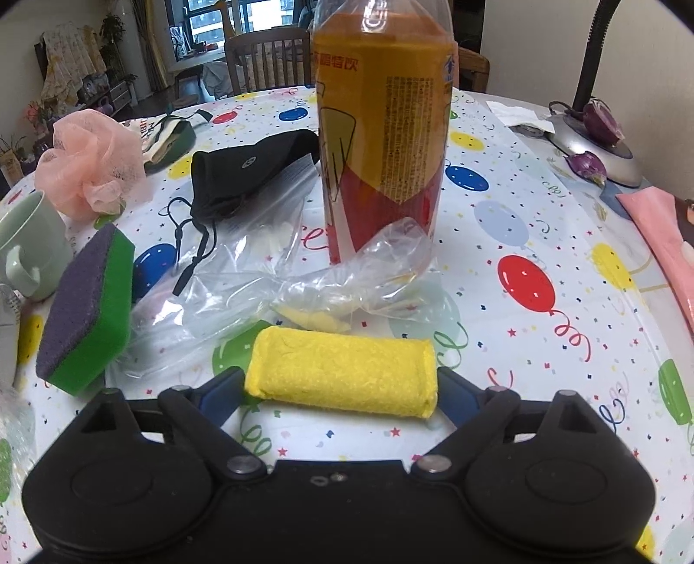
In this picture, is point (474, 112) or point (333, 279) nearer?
point (333, 279)

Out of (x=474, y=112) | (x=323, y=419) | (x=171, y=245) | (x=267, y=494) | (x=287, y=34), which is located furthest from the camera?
(x=287, y=34)

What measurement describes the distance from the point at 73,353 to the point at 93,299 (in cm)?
3.1

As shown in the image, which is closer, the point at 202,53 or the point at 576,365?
the point at 576,365

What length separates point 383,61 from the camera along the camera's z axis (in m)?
0.10

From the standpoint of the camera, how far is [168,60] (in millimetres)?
3172

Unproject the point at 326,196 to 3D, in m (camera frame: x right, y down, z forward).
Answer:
(-0.007, -0.052, 0.161)

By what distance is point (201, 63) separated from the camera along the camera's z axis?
2.19 m

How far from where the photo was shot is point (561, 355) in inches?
6.16

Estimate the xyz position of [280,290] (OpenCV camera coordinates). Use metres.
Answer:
(-0.030, -0.004, 0.161)

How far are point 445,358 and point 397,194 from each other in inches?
3.40

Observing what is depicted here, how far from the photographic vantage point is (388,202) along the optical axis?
145 mm

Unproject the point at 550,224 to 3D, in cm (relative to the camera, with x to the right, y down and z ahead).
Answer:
(17.6, -6.0, 22.6)

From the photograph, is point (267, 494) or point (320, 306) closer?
point (267, 494)

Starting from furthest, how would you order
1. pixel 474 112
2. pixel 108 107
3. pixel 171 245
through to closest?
pixel 108 107
pixel 474 112
pixel 171 245

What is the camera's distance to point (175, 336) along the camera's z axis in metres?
0.17

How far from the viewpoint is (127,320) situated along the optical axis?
0.484 ft

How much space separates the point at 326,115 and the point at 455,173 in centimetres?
18.6

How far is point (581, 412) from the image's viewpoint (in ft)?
0.22

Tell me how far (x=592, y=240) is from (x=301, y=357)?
25.8cm

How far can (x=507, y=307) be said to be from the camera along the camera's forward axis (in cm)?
17.9

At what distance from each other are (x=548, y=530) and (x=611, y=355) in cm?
18.5

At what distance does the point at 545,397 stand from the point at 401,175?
0.446 ft
